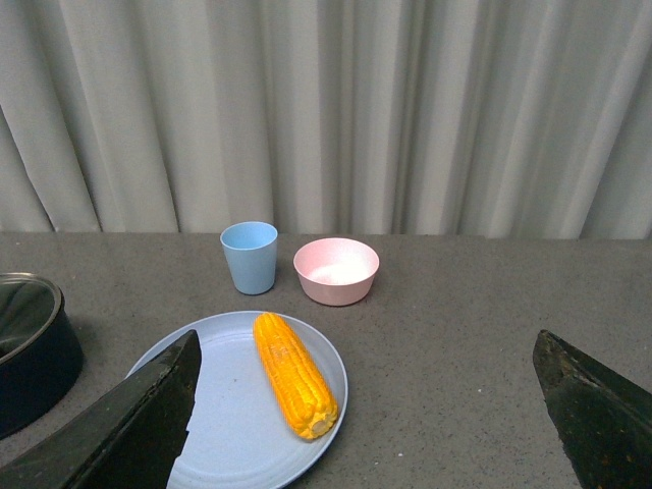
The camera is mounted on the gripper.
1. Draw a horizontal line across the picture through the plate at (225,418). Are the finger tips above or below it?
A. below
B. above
B. above
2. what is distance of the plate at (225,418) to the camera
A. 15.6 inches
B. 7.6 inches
A. 15.6 inches
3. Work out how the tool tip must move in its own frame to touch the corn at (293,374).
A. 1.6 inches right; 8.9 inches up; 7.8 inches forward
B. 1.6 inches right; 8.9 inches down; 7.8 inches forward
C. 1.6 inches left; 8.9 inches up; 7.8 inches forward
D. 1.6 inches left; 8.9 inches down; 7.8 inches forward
D. 1.6 inches left; 8.9 inches down; 7.8 inches forward
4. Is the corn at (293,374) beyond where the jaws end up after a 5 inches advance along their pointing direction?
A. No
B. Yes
B. Yes
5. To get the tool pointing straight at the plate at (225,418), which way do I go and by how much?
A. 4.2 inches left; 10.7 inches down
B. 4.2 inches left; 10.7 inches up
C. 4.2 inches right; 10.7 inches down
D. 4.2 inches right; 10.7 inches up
A. 4.2 inches left; 10.7 inches down
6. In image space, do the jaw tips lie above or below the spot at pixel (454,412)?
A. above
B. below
A. above
